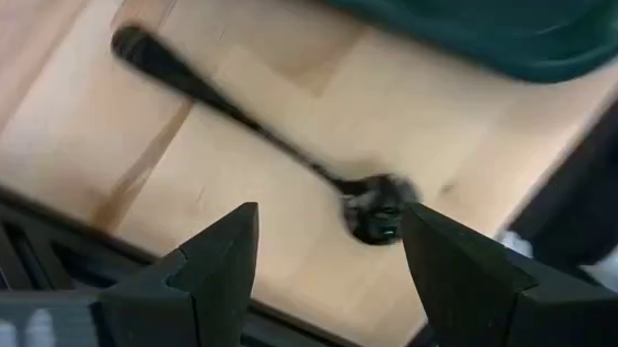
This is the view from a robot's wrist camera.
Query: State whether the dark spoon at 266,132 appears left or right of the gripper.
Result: left
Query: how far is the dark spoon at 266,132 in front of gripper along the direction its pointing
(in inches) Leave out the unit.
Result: 3
